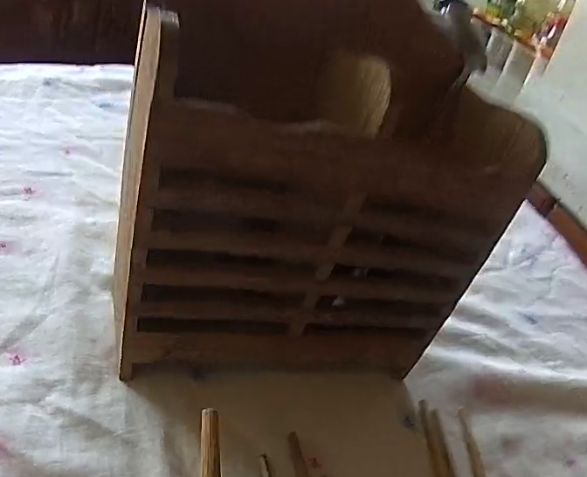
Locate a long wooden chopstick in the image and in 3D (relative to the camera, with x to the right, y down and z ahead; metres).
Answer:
[210, 445], at (-0.021, 0.052, 0.128)

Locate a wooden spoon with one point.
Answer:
(355,93)

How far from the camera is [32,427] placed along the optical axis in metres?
0.17

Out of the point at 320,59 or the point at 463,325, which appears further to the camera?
the point at 463,325

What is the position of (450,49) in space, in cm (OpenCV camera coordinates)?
(7.0, -8.5, 22.1)

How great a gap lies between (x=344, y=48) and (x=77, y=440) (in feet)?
0.59

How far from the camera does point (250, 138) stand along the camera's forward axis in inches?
6.12

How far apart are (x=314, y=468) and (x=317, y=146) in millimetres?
120

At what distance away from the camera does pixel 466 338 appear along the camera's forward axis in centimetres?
30.0

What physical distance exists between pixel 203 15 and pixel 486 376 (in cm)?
22.5

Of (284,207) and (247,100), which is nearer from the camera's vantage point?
(284,207)

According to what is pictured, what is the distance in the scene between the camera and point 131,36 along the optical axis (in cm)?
114.9

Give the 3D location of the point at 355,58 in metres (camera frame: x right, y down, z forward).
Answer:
(0.023, -0.063, 0.181)

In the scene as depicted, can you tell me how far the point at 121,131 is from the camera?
37.1cm

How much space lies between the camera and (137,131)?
0.540 feet

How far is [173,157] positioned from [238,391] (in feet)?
0.35

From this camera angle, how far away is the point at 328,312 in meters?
0.21

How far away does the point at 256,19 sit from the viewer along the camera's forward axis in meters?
0.19

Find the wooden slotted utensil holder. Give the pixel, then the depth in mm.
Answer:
[300,272], 194 mm

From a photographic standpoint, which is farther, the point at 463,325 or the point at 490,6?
the point at 490,6
